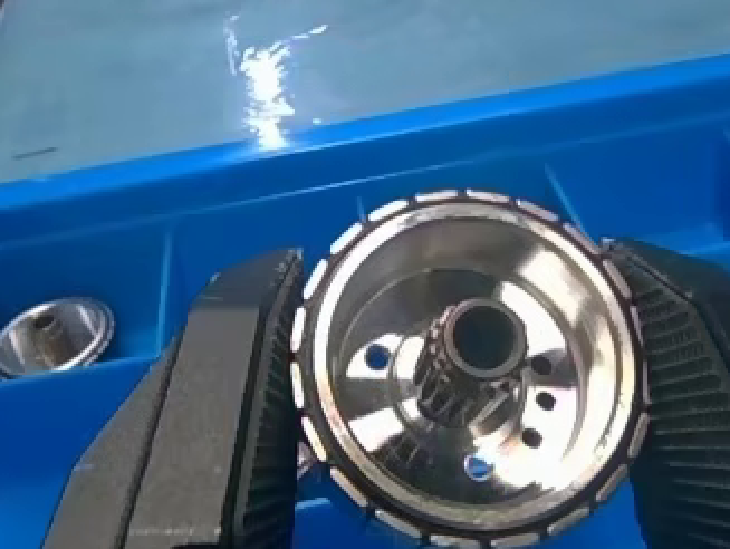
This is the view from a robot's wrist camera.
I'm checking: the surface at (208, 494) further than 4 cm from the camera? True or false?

true

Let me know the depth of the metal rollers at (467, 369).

8 cm

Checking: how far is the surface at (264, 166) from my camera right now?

24 cm

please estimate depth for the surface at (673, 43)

39 cm

